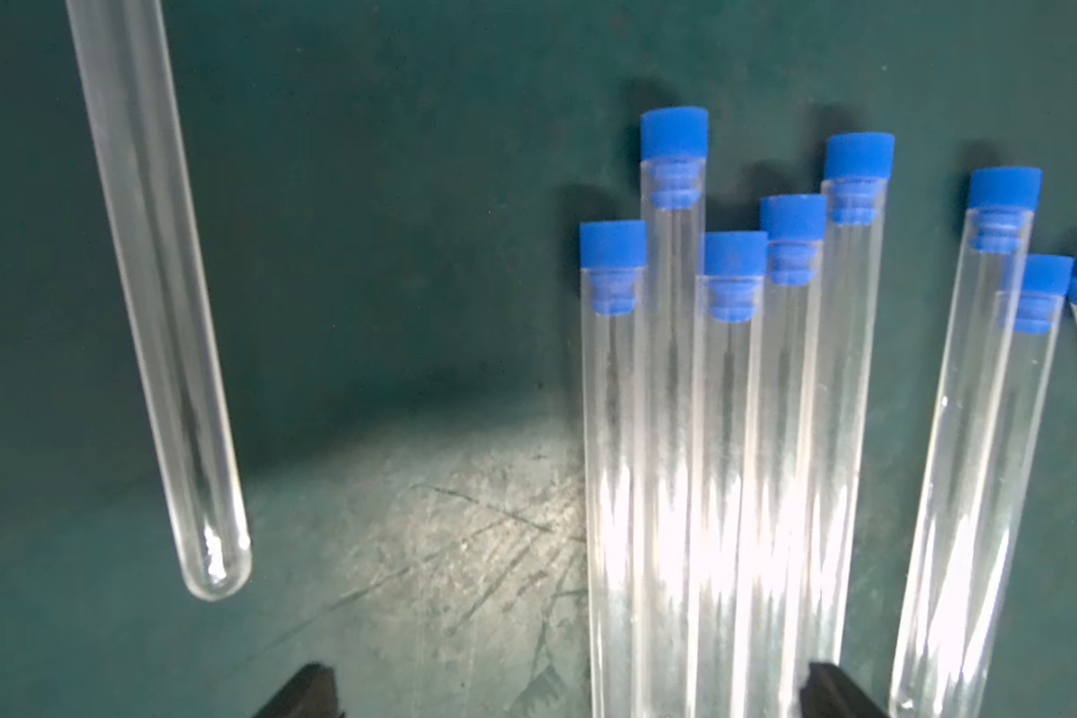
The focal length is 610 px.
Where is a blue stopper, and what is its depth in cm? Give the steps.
Pixel: (675, 127)
Edges: (641, 134), (708, 132)
Size in the image = sqrt((708 - 641)^2 + (134 - 132)^2) = 67 px
Actual size: about 1.5 cm
Depth = focal length * actual size / size in the image = 610 * 1.5 / 67 = 13.7 cm
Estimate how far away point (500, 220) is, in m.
0.137
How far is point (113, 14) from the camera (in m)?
0.115
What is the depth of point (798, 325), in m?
0.155
